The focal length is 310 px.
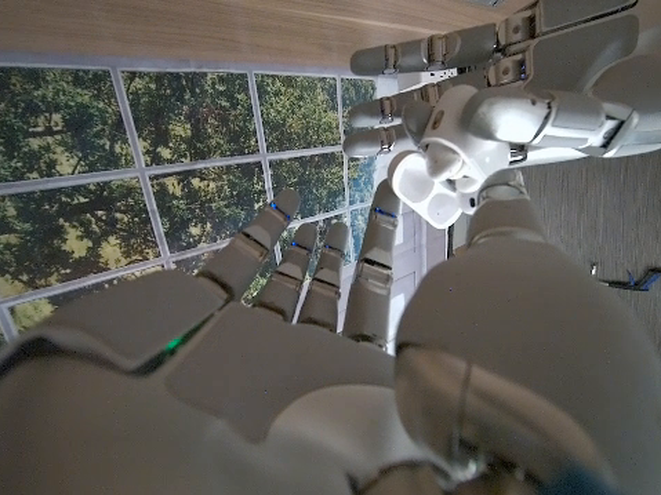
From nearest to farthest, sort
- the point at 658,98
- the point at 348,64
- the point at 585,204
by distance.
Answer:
1. the point at 658,98
2. the point at 348,64
3. the point at 585,204

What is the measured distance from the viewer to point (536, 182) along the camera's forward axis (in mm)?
1701

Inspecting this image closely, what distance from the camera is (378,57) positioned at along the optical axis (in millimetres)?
217

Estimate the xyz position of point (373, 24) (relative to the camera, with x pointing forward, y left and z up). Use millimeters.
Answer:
(483, -67, 318)

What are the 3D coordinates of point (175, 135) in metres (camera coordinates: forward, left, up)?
(0.501, 0.245, 0.163)

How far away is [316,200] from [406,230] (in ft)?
1.081

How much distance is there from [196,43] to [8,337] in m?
0.447

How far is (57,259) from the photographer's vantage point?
43.6 cm

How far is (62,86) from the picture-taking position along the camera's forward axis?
421mm

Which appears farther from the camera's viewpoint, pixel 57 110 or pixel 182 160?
pixel 182 160

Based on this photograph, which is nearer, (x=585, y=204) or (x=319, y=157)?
(x=319, y=157)

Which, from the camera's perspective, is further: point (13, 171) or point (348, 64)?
point (348, 64)

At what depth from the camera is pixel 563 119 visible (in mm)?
126

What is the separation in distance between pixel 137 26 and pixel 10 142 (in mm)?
209

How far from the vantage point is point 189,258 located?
0.534 metres

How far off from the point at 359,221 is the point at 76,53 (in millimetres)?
556

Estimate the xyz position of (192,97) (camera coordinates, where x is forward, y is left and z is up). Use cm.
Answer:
(50.7, 22.0, 22.2)

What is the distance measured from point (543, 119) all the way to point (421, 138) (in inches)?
1.90

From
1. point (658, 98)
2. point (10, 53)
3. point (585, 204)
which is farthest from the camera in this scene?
point (585, 204)

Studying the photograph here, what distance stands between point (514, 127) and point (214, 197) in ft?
1.659

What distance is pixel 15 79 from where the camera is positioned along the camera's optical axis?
398 mm

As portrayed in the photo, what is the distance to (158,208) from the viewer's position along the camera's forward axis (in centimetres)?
49.8

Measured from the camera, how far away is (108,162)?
45.7cm
